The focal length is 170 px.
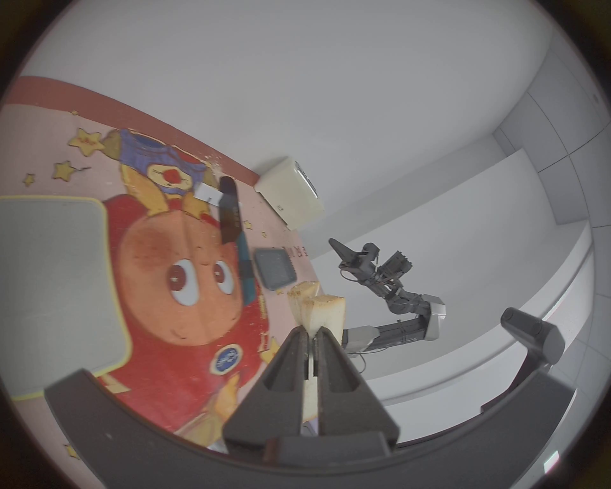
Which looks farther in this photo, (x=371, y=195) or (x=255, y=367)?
(x=371, y=195)

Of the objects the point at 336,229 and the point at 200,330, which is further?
the point at 336,229

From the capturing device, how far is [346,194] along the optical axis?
114.7cm

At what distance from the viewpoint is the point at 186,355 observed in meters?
0.161

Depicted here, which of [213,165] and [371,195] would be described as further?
[371,195]

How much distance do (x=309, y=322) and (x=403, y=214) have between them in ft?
4.295

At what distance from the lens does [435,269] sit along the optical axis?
103.8cm

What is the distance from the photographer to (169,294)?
7.06 inches

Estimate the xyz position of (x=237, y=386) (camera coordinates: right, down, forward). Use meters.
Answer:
(-0.105, 0.223, 0.199)

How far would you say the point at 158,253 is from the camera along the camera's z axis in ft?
0.605

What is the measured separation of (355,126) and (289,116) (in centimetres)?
29.9

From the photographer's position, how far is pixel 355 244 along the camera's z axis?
124.2cm

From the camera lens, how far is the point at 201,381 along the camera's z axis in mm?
157

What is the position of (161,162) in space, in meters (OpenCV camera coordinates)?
(-0.267, -0.152, 0.227)

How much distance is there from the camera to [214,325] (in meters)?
0.221

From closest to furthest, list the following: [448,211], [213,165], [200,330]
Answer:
[200,330], [213,165], [448,211]

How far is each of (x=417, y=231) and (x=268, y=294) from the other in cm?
118.6

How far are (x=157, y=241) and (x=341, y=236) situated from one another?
1210mm

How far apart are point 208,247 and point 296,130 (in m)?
0.481

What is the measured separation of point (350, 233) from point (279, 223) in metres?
0.811

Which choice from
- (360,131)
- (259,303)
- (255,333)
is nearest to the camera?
(255,333)

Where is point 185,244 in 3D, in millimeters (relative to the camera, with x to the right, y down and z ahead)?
(-193, 1, 233)

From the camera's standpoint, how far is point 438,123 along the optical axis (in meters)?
0.640
